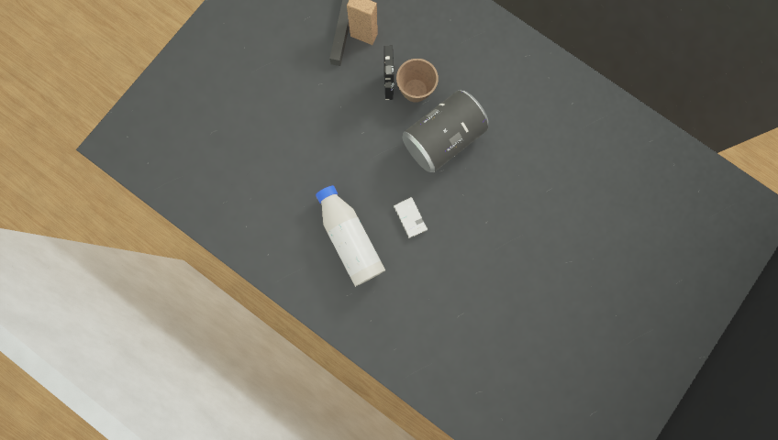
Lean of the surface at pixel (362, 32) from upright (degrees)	0 degrees
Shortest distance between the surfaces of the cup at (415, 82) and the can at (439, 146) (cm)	2.0 cm
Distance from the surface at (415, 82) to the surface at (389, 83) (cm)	7.7 cm
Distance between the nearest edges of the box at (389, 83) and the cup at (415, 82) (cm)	0.5 cm
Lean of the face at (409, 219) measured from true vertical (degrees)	90 degrees
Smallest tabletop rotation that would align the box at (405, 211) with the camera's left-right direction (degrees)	65 degrees
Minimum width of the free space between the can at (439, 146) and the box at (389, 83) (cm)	6.0 cm
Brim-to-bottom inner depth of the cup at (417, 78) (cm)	4.5 cm
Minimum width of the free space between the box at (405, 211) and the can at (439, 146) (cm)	4.5 cm
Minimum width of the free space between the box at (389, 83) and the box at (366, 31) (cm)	5.2 cm
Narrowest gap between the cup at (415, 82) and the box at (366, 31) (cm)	7.0 cm
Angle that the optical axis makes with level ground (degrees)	82 degrees
